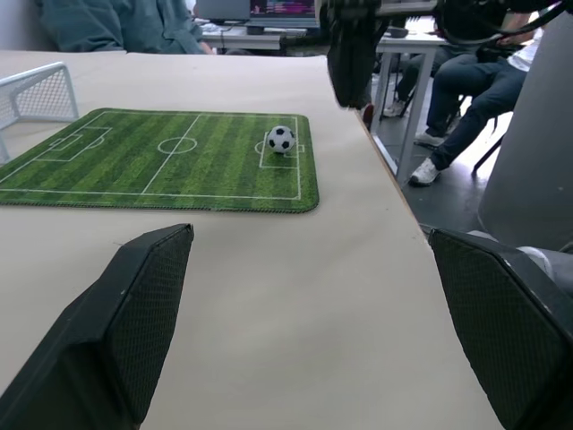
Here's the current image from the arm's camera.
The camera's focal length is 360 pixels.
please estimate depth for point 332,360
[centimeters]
~13.7 centimeters

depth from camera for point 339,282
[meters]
~0.173 meters

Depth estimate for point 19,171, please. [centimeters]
~25.6 centimeters

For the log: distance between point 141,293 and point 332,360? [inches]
~3.6 inches

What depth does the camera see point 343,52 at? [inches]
~10.2 inches

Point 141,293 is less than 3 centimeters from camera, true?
no

